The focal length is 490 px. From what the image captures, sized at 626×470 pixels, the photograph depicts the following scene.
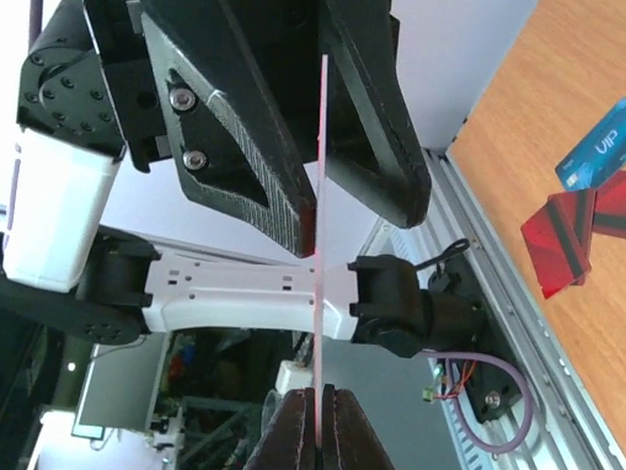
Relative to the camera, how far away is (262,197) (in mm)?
130

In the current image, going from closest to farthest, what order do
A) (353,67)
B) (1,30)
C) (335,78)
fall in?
(353,67) < (335,78) < (1,30)

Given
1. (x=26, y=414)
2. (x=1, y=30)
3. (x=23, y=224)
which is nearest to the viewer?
(x=23, y=224)

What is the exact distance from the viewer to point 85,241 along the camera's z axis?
358 mm

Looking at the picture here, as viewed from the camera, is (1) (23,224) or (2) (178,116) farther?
(1) (23,224)

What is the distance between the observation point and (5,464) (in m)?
3.664

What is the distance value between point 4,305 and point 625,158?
51.6 centimetres

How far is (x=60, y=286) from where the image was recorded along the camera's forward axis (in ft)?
1.281

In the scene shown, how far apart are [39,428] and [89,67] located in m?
3.851

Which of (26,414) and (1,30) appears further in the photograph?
(26,414)

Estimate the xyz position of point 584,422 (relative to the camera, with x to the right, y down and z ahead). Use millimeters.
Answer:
(215, 148, 375)

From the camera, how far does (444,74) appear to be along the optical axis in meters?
0.661

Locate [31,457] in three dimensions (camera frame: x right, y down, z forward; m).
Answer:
(-1.881, 1.482, 3.188)

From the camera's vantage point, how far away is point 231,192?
0.140 meters

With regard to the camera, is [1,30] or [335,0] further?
[1,30]

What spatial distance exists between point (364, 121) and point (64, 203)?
0.261 meters

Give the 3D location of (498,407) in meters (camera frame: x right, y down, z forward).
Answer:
(0.175, 0.163, 0.449)

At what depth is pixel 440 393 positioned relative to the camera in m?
0.510

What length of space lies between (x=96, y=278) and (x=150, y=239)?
15.40 inches

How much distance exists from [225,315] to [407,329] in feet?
0.557

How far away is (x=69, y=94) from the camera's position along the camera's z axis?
241 millimetres

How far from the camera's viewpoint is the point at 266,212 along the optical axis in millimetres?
122

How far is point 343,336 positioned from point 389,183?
35.2 cm
